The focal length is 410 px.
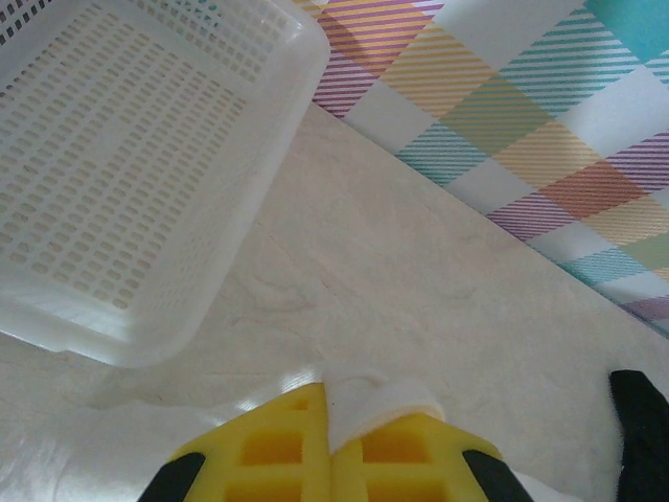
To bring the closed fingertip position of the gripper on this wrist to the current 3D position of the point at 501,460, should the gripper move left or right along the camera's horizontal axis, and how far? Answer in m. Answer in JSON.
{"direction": "right", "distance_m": 0.025}

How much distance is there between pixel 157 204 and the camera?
36.6 cm

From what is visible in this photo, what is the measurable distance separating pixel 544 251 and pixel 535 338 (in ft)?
0.507

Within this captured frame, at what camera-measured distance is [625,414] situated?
0.597m

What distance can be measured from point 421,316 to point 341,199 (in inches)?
6.56

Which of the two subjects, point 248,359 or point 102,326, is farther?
point 248,359

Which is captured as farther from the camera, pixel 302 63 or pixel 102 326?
pixel 302 63

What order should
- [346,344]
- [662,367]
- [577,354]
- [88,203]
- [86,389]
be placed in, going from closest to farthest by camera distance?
[86,389] → [88,203] → [346,344] → [577,354] → [662,367]

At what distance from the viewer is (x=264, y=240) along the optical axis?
414 mm

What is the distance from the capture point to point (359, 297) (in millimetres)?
449

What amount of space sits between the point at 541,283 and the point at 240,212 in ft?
1.647

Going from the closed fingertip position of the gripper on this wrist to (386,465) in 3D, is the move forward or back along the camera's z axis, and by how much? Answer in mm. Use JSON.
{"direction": "back", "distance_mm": 32}

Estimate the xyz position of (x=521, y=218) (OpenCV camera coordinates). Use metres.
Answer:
(0.279, -0.050, 0.592)

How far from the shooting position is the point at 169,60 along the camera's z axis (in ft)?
1.355

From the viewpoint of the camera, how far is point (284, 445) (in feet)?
0.237

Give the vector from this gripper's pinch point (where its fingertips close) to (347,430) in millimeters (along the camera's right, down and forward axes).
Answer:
(2, -5, -23)

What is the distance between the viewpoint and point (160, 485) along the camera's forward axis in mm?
56

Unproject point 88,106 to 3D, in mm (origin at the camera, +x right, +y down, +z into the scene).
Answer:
(-214, -130, 362)

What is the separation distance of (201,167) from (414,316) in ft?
0.933

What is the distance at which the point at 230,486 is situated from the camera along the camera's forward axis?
5.8 centimetres

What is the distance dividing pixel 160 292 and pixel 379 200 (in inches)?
11.12

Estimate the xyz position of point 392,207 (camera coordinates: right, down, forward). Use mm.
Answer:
(79, -56, 510)

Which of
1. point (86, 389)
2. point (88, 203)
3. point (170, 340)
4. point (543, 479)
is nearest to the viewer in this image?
point (170, 340)

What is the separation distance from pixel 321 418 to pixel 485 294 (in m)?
0.518

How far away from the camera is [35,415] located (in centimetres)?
28.9

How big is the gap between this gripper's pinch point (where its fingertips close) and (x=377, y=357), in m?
0.359

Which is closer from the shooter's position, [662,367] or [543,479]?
[543,479]
